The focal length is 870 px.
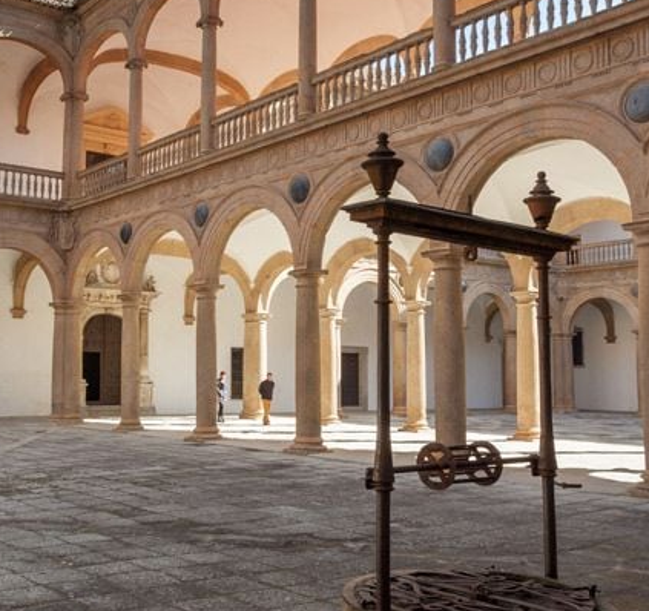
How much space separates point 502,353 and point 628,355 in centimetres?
408

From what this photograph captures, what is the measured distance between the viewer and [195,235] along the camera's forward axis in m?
15.7

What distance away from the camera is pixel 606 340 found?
3024 centimetres

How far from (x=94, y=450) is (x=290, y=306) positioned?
1340 centimetres

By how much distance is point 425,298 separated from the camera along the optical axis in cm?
1996

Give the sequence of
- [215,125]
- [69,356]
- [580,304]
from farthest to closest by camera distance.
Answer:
[580,304] > [69,356] > [215,125]

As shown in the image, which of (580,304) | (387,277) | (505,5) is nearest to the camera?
(387,277)

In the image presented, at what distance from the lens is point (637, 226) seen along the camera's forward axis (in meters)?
9.41

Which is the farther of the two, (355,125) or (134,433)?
(134,433)

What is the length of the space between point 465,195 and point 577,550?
570 cm

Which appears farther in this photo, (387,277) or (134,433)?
(134,433)

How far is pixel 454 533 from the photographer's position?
684 cm

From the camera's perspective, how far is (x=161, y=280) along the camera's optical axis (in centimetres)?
2332

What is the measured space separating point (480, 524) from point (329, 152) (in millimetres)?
7242

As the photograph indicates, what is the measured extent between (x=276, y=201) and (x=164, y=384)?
10667 millimetres

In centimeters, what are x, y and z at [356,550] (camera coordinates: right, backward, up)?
(21, -604, -168)

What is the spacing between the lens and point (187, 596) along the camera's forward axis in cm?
473

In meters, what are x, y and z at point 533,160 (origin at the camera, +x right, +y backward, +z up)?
(3.50, -15.06, 2.46)

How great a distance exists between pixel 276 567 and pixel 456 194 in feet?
21.9

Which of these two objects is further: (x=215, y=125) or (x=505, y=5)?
(x=215, y=125)

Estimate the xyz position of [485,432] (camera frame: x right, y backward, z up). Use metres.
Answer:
(3.28, -18.31, -2.60)

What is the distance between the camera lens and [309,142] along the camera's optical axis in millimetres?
13478

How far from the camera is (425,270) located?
61.0 ft
